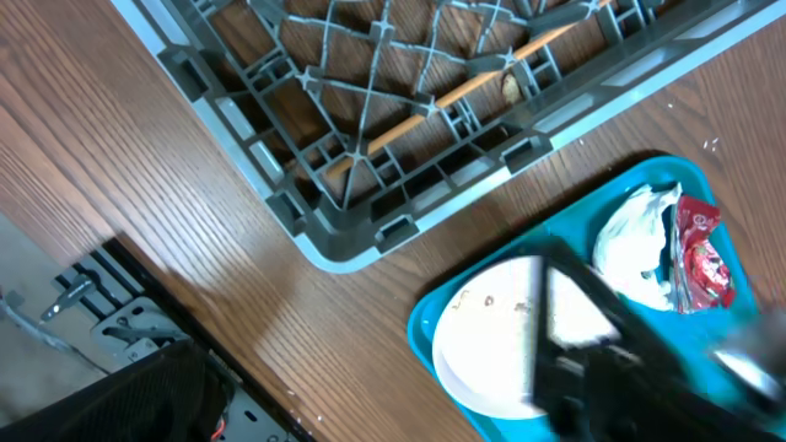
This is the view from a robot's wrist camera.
**Checking alignment with the grey lattice rack at (345,231): does the arm go left or right?**
Left.

**sideways move needed to align with the red sauce packet at (703,286)?**
11.6 in right.

**What depth would a depth sensor at the camera report for the grey lattice rack at (345,231)?**
11.7 in.

**Let me know the depth of the red sauce packet at (703,286).**
14.8 in.

